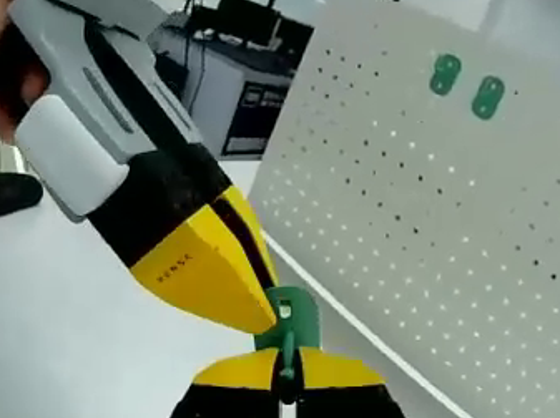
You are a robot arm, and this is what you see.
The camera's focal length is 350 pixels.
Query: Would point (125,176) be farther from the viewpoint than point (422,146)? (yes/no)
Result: No
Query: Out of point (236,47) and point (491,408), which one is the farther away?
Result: Point (236,47)
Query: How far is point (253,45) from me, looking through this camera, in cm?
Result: 280.2 centimeters
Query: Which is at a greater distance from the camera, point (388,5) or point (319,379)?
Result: Point (388,5)
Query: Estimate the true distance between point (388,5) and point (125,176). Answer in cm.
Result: 38.3 centimeters
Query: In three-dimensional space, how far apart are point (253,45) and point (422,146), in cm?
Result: 282.7 centimeters
